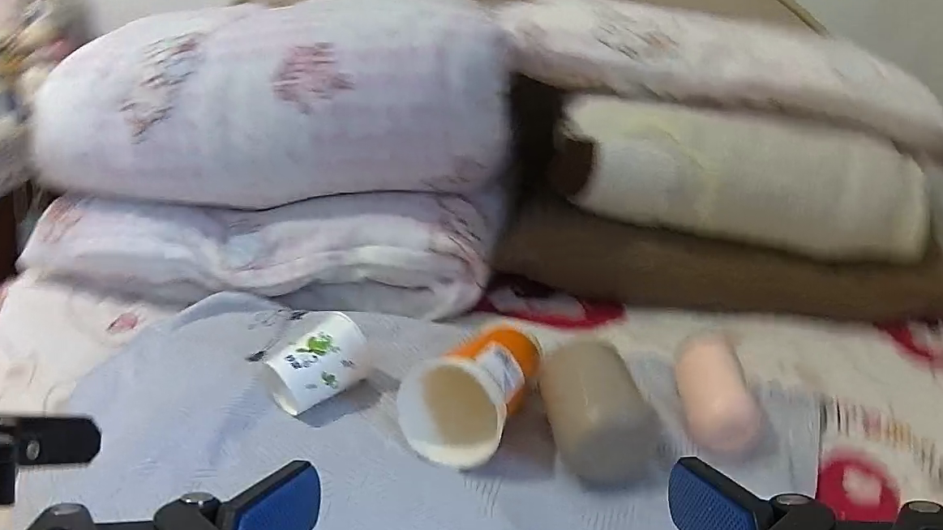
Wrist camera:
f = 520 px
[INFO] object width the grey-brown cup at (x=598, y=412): 7.0 cm.
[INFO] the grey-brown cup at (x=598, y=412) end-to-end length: 11.4 cm.
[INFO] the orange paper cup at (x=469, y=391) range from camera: 37.6 cm.
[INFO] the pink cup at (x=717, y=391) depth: 36.7 cm.
